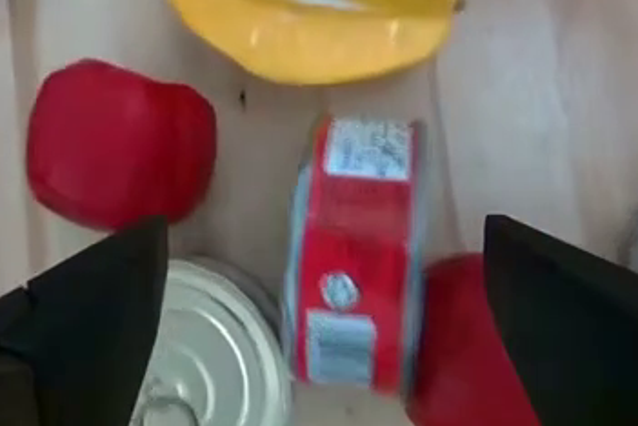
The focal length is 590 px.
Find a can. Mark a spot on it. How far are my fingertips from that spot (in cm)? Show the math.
Where the fingertips would meet: at (326, 236), depth ≈ 10.9 cm
Can: at (351, 297), depth ≈ 14.6 cm
Forward = object depth - fingertip depth = 14.6 - 10.9 = 3.7 cm
Right of the fingertips ≈ 1.0 cm
Down from the fingertips ≈ 2.2 cm
Total distance = sqrt(forward^2 + right^2 + down^2) = sqrt(3.7^2 + 1.0^2 + 2.2^2) = 4.4 cm
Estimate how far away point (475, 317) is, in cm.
17.1
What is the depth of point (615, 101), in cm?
21.7
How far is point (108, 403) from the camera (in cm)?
7.8
